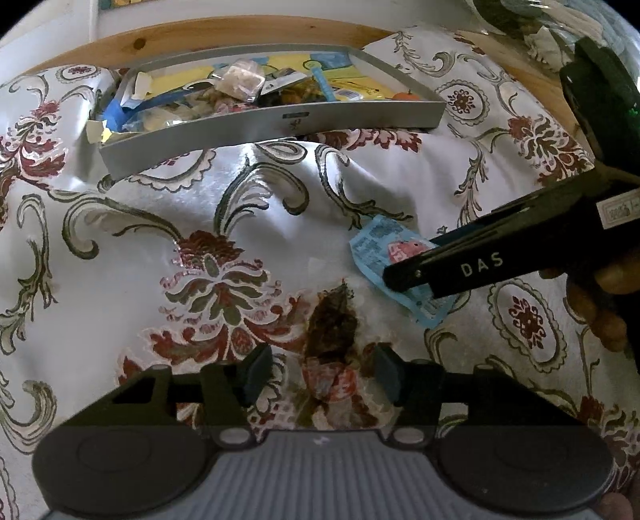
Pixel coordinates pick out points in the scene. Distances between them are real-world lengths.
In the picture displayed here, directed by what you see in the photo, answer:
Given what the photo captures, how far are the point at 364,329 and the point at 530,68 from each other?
0.61 m

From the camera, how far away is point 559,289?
19.9 centimetres

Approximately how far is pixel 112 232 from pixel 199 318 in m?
0.07

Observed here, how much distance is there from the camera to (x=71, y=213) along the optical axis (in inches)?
4.67

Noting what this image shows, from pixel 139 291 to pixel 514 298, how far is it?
0.865 feet

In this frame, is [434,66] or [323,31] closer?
[434,66]

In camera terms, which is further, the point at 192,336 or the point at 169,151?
the point at 169,151

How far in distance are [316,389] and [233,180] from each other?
5.02 inches

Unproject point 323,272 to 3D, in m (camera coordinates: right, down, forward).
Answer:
(0.000, -0.004, 0.210)

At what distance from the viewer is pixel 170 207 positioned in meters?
0.15

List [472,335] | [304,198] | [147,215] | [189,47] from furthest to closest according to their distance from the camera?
[189,47], [304,198], [472,335], [147,215]

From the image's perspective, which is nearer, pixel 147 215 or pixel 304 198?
pixel 147 215

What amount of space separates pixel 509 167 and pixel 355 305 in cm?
25.5

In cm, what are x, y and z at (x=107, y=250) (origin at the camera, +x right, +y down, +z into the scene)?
(-13.0, -1.7, 14.4)

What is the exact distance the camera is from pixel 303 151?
0.18 meters

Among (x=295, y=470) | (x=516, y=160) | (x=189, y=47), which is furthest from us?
(x=189, y=47)

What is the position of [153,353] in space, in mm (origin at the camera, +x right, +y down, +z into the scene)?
(-95, 42, 143)

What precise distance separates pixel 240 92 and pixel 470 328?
0.846 feet

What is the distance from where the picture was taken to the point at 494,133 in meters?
0.28

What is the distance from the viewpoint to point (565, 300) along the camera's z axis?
19.1 centimetres

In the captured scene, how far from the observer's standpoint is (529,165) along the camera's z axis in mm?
253

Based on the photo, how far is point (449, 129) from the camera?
0.985 feet

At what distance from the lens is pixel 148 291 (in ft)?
0.52
